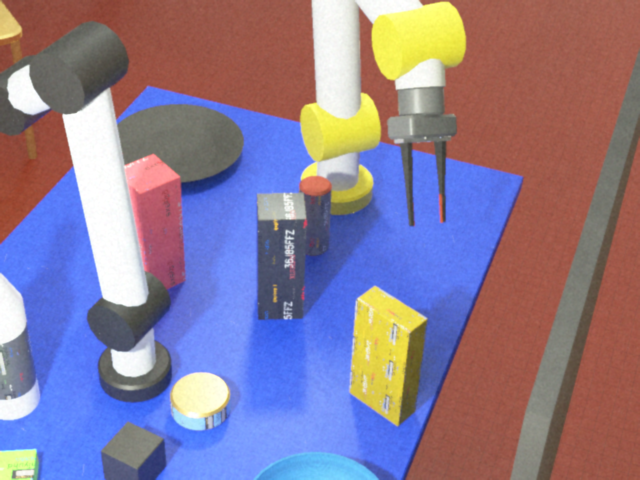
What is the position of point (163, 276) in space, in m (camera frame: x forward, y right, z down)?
(1.796, -0.247, 0.058)

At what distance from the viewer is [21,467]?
150.1 cm

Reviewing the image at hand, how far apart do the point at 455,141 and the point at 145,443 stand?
2.491 meters

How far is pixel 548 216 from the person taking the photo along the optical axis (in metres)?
3.525

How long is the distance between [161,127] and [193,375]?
26.57 inches

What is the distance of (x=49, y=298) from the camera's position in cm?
179.3

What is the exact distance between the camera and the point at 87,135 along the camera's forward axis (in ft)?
4.511

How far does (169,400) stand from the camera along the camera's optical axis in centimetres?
163.9

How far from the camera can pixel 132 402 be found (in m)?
1.627

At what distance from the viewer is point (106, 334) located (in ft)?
5.135

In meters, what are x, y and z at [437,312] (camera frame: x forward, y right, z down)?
(1.799, 0.186, 0.115)

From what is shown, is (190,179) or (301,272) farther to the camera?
(190,179)

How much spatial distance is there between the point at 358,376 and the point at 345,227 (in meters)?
0.394

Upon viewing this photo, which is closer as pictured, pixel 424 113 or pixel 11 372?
pixel 11 372

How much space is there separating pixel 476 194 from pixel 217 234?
473 millimetres

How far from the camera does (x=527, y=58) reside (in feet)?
13.946

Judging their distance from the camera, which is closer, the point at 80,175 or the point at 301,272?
the point at 80,175

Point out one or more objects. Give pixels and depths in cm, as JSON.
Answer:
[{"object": "plate", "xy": [182, 139], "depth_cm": 213.1}]
